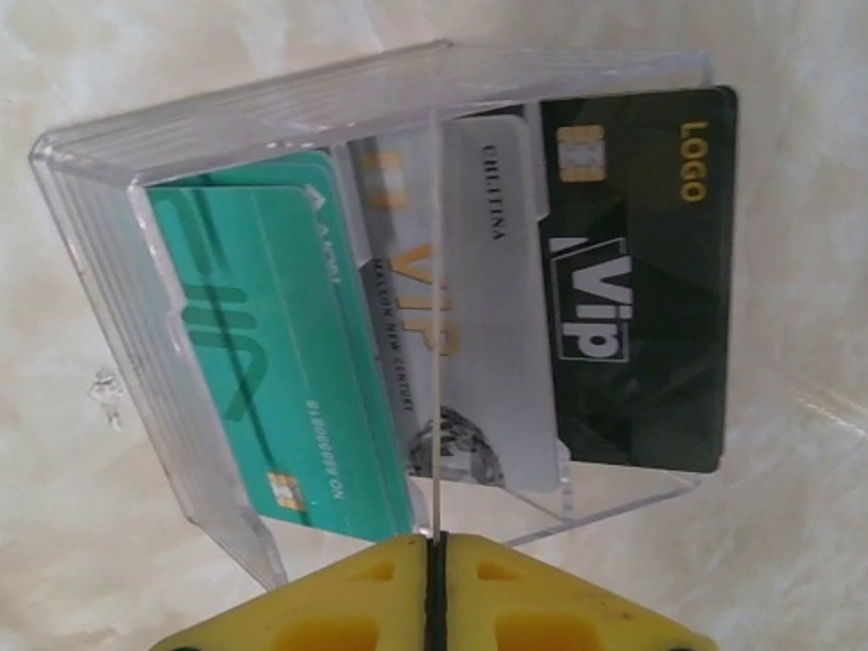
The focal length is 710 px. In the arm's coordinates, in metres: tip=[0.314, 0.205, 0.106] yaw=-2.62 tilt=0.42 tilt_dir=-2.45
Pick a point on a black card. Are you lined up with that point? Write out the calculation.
Black card: pixel (641, 163)
Spot straight below the gripper: (324, 392)
Gap right in the image ~ 0.059 m
Gap up in the image ~ 0.043 m
Image right, in the arm's axes = (cos(yaw), sin(yaw)) = (cos(-2.62), sin(-2.62)) = (-0.867, -0.498)
Image up, in the arm's axes = (-sin(yaw), cos(yaw)) = (0.498, -0.867)
Move = gap right * image right + gap up * image up = 0.059 * (-0.867, -0.498) + 0.043 * (0.498, -0.867) = (-0.030, -0.067) m
New position = tip + move = (0.314, 0.205) + (-0.030, -0.067) = (0.284, 0.138) m
Length of the move = sqrt((-0.030)**2 + (-0.067)**2) = 0.073 m
Lined up (within 0.02 m)? 0.073 >= 0.02, so no
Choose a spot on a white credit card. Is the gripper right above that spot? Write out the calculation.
White credit card: pixel (498, 414)
Spot straight below the gripper: (324, 392)
Gap right in the image ~ 0.037 m
Gap up in the image ~ -0.011 m
Image right, in the arm's axes = (cos(yaw), sin(yaw)) = (cos(-2.62), sin(-2.62)) = (-0.867, -0.498)
Image up, in the arm's axes = (-sin(yaw), cos(yaw)) = (0.498, -0.867)
Move = gap right * image right + gap up * image up = 0.037 * (-0.867, -0.498) + (-0.011) * (0.498, -0.867) = (-0.038, -0.009) m
New position = tip + move = (0.314, 0.205) + (-0.038, -0.009) = (0.276, 0.196) m
Length of the move = sqrt((-0.038)**2 + (-0.009)**2) = 0.039 m
Lined up (within 0.02 m)? 0.039 >= 0.02, so no
